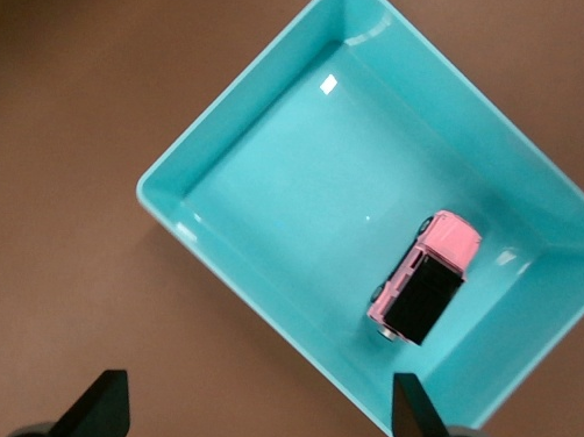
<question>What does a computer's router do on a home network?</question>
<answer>A router passes data between the devices on the home network and the internet.</answer>
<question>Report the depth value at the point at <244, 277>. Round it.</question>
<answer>From the viewpoint of this photo, the point at <244, 277> is 40 cm away.</answer>
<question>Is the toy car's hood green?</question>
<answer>No, it's pink.</answer>
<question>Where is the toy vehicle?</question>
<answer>The toy vehicle is inside the plastic tray.</answer>
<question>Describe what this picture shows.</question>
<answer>A pink toy car with a black roof sits in a turquoise plastic bin on a brown surface, with dark gripper fingers at the bottom edge.</answer>
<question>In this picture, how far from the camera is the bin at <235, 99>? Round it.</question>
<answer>The estimated depth of the bin at <235, 99> from the camera is 36 cm.</answer>
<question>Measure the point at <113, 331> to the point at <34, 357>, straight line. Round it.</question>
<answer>A string stretched from the point at <113, 331> to the point at <34, 357> would measure 8 cm.</answer>
